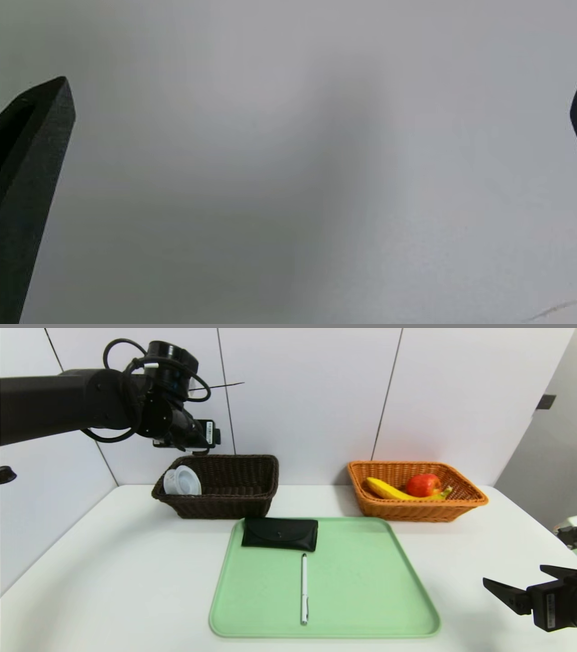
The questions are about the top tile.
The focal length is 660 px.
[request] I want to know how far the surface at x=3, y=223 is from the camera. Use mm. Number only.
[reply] 86
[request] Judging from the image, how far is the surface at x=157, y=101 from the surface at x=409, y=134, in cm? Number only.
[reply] 8.5
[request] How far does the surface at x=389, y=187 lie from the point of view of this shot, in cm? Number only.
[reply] 21.9
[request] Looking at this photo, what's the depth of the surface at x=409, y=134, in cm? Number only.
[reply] 22.4
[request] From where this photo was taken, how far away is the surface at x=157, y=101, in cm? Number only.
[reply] 21.4
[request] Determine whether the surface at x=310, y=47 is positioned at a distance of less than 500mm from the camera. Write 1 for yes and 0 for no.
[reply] 1
